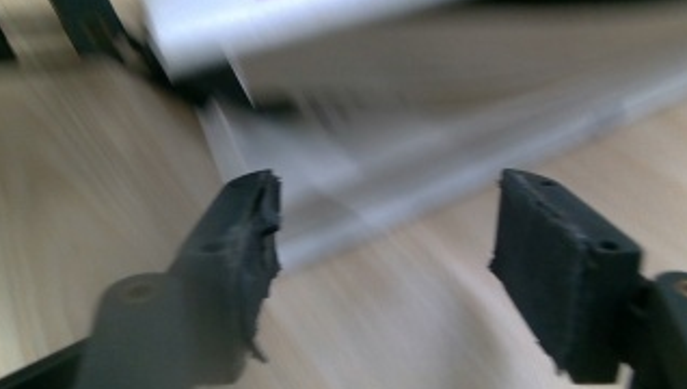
Which object lies further away from the lens, the spot at (383,89) or the spot at (24,243)? Answer: spot at (383,89)
How far does the book at (450,37) lie from the point of view of this shot in mm? No need to be exact. Digits only. Answer: 184
Which is at less depth: the spot at (381,359) or the spot at (383,115)? Answer: spot at (381,359)
checking depth order, the spot at (223,113) or the spot at (245,266) nearer the camera? Answer: spot at (245,266)
Need depth of the spot at (679,135) from the camera. Use mm. No need to be exact. Digits only. Answer: 155
